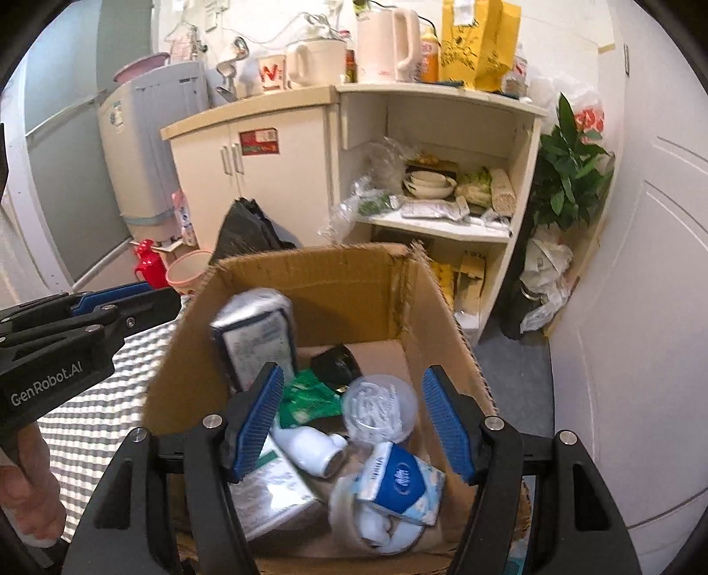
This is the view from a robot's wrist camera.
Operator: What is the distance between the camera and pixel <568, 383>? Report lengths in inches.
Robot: Close to 25.3 in.
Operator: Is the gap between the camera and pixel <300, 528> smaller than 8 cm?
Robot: No.
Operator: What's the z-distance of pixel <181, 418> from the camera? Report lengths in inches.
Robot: Approximately 6.8 in.
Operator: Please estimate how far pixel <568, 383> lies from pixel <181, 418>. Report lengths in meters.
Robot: It's about 0.968 m.
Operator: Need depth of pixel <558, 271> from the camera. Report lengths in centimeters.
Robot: 69.4 cm.
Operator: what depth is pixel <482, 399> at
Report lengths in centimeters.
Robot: I'd estimate 14.9 cm.
